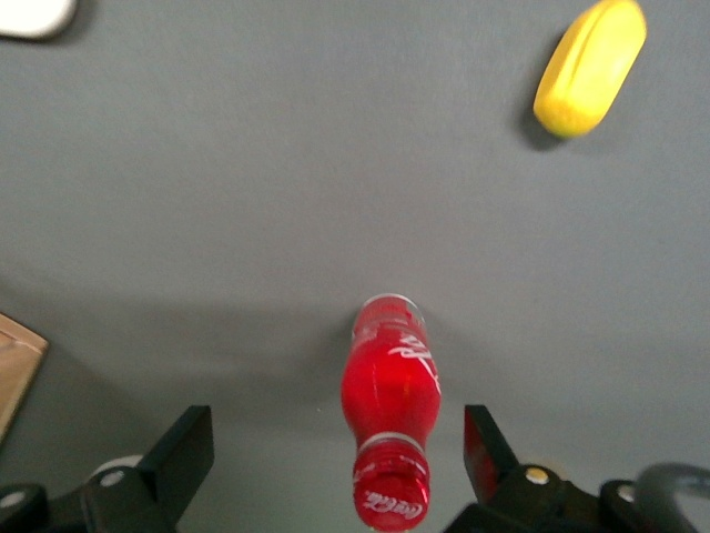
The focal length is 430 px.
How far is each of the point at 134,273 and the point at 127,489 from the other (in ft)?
0.873

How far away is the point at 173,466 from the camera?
0.112 m

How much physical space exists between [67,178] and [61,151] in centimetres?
1.9

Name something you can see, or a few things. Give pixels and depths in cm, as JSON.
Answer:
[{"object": "bottle", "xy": [391, 413], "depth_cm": 17.7}]

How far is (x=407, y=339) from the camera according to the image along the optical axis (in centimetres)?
21.9

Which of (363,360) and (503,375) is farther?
(503,375)

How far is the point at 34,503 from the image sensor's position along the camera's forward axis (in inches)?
3.58

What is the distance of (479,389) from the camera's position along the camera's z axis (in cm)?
33.6

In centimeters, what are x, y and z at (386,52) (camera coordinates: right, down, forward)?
(1.8, -14.8, 29.3)

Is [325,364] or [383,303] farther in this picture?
[325,364]

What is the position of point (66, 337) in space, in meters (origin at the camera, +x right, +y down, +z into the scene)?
(-0.233, 0.055, 0.335)

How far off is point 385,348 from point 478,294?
5.58 inches

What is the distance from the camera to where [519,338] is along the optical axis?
32.8 cm

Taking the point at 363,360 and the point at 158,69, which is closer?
the point at 363,360

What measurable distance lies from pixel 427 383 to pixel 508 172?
0.181 meters

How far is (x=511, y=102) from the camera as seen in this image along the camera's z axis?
298 mm

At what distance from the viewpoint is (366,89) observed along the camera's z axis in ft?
0.977

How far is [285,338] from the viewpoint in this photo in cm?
33.2
